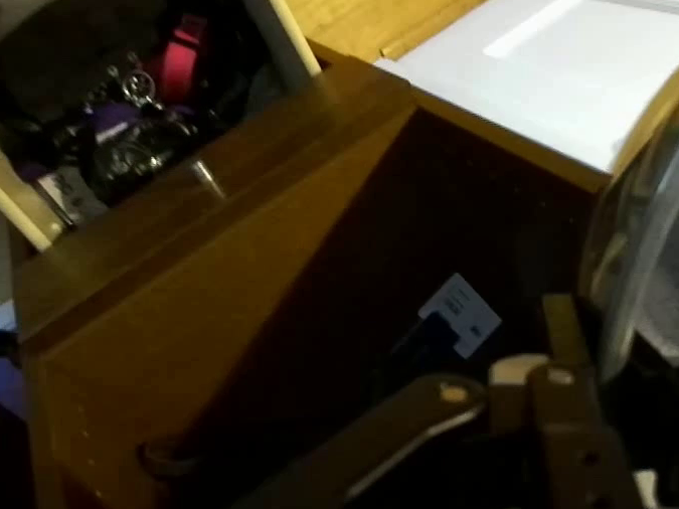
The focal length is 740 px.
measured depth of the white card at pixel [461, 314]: 27 inches
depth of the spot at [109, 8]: 28 inches
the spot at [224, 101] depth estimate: 32 inches
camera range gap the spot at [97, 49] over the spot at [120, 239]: 5 inches
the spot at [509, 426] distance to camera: 4 inches
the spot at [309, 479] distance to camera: 4 inches
